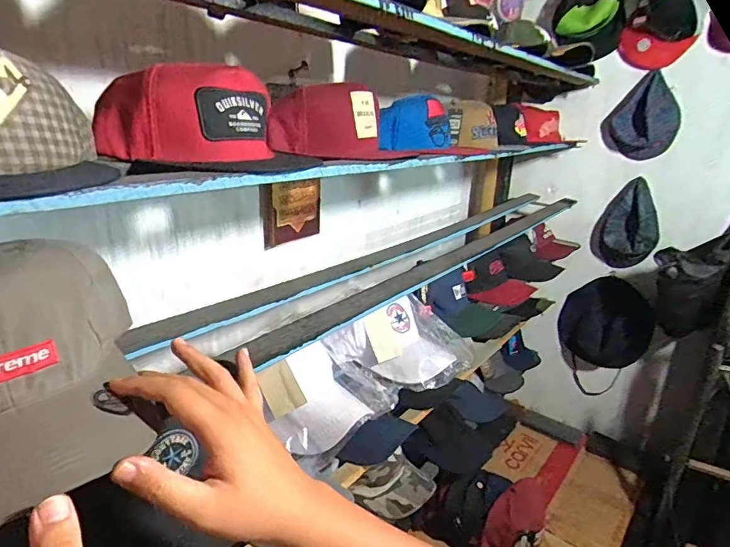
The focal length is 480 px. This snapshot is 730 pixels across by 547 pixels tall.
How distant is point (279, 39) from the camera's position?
0.84 meters

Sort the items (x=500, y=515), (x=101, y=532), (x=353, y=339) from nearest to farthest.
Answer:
(x=101, y=532) → (x=353, y=339) → (x=500, y=515)

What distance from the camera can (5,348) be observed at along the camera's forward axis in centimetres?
30.4

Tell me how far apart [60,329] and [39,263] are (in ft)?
0.16

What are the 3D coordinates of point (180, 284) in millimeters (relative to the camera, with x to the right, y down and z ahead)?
(-317, 19, 819)

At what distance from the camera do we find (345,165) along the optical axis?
0.56m

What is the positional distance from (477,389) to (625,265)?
59.9cm

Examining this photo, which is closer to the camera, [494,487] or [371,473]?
[371,473]

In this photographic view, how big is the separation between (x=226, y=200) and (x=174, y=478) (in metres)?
0.62

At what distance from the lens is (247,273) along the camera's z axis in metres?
0.94

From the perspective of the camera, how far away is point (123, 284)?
74.8 cm

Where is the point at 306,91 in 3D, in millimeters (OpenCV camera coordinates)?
(-78, -245, 640)

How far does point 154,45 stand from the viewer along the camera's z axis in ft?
2.30

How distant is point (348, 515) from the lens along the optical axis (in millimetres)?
376

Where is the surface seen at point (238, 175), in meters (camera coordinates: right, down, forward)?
(-0.116, -0.090, 0.436)

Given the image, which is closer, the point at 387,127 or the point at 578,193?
the point at 387,127

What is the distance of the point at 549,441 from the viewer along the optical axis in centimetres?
153.9

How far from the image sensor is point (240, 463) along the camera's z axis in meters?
0.33

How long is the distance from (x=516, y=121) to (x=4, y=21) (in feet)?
3.44

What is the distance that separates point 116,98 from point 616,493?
155.3cm

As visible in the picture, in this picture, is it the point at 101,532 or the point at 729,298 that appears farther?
the point at 729,298

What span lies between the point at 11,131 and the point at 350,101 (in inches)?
16.32

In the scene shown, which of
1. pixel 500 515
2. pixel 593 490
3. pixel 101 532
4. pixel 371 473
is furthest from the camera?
pixel 593 490
